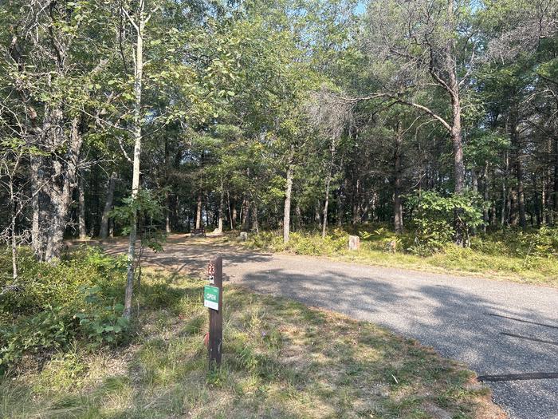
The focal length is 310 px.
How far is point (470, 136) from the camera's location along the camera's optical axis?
13938 mm

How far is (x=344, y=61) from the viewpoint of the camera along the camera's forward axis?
48.5 ft

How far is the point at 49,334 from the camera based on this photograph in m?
3.42

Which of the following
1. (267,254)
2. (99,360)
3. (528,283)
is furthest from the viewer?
(267,254)

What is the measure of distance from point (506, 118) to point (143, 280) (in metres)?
18.3

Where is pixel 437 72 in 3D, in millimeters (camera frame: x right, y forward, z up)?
(5672, 11156, 4915)

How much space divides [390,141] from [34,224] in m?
17.0

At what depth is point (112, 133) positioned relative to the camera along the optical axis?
445cm

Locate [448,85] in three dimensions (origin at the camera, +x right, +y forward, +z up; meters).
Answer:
(6.34, 11.64, 4.62)

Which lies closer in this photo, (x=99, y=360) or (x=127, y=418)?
(x=127, y=418)

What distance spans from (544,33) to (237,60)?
35.2 feet

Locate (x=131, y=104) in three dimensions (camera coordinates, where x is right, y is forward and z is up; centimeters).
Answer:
(-230, 486, 163)

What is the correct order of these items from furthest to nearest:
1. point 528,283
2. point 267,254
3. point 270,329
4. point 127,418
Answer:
1. point 267,254
2. point 528,283
3. point 270,329
4. point 127,418

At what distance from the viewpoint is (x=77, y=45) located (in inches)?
245

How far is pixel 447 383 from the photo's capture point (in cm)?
282

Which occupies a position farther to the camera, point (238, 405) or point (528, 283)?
point (528, 283)

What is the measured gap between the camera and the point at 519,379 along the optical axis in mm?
2881

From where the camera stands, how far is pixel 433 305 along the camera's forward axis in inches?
205

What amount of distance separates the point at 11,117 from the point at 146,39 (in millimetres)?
4002

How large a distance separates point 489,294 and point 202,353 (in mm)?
5494

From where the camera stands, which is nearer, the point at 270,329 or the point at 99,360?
the point at 99,360

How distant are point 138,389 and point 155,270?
5327 millimetres

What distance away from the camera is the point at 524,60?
12859mm
